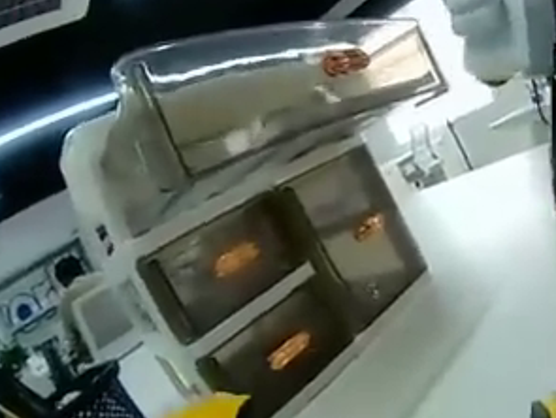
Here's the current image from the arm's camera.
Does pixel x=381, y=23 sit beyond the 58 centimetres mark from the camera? no
